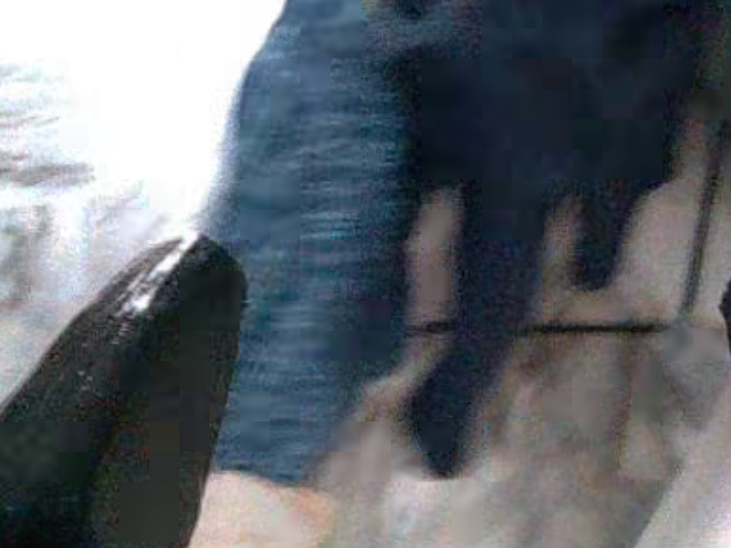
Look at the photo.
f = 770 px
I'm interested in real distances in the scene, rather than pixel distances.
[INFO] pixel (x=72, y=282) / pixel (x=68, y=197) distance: 209 mm.
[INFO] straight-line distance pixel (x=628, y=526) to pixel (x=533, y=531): 114 mm.
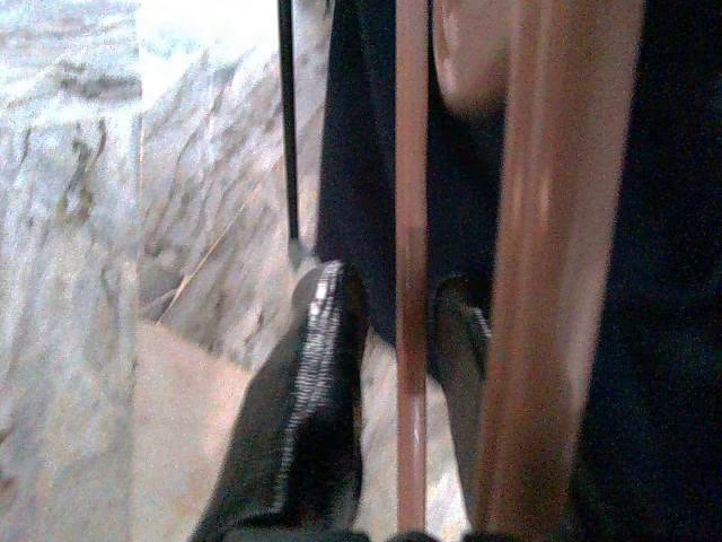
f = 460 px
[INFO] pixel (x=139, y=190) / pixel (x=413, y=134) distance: 874 mm.
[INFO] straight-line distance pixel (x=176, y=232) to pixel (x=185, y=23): 537 mm.
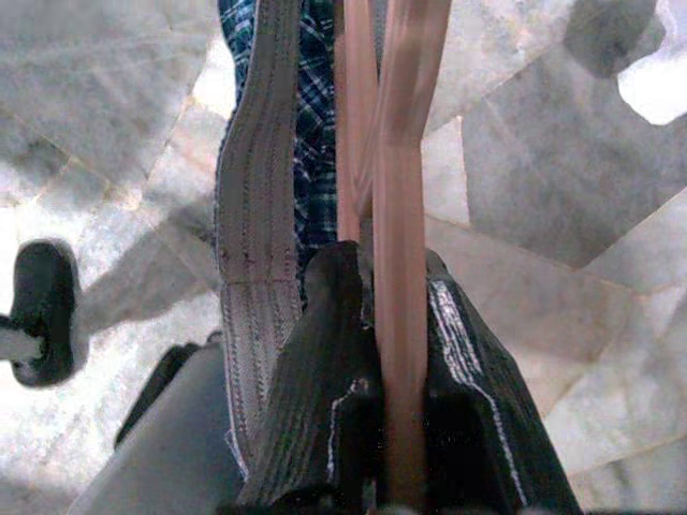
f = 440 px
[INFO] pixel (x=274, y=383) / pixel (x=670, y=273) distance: 855 mm.
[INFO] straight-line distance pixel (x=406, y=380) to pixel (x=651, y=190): 823 mm.
